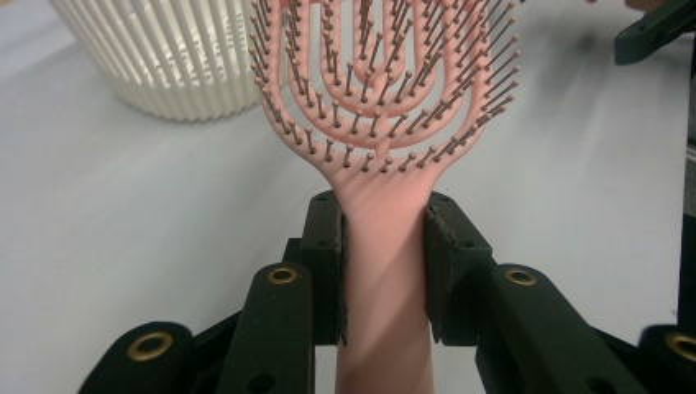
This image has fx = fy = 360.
Prompt: Where along the depth axis is pixel [337, 330], counting from the camera? (Unit: cm) Leave out the unit.
Response: 8.1

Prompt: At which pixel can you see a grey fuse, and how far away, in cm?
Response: Not in frame.

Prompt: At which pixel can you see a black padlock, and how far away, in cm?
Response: Can't see any black padlock.

Prompt: From this vantage point, how far off is the white slatted basket at [163, 63]? (Unit: cm) Leave out the unit.
Response: 18.5

